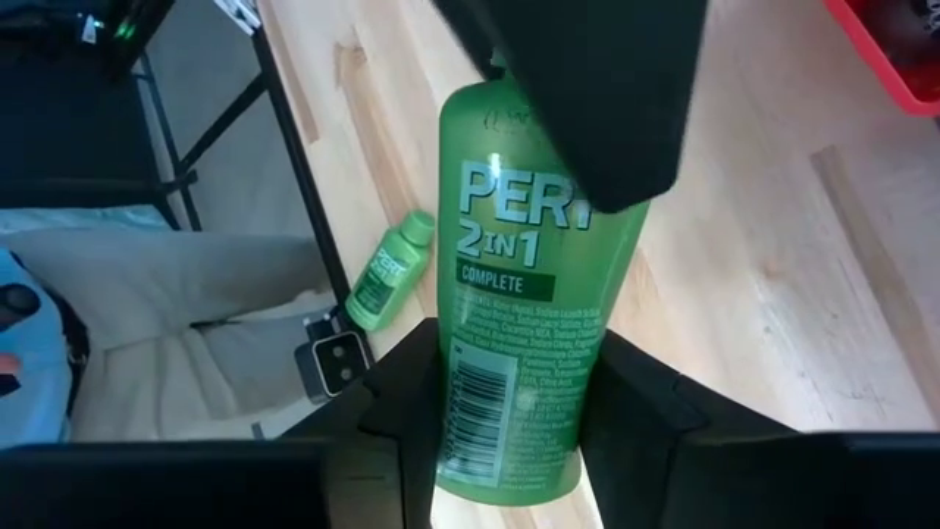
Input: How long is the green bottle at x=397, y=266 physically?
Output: 9.9 centimeters
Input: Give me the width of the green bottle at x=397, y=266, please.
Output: 3.6 centimeters
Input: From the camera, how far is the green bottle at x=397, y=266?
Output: 33.6 centimeters
